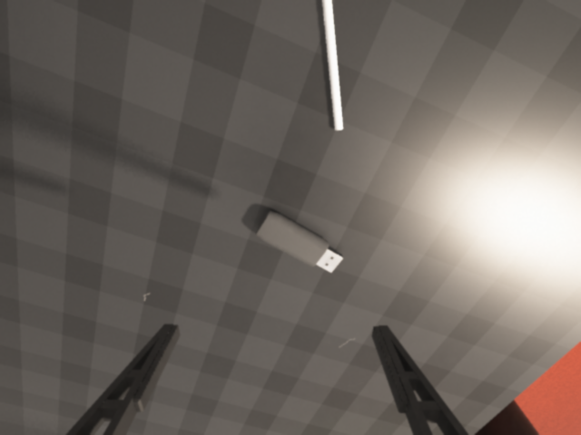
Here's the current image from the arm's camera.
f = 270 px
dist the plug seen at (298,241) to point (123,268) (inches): 4.5
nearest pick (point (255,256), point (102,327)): point (255,256)
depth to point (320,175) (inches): 5.6
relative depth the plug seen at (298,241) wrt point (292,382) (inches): -2.4
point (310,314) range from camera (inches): 7.1
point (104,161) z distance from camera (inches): 5.6
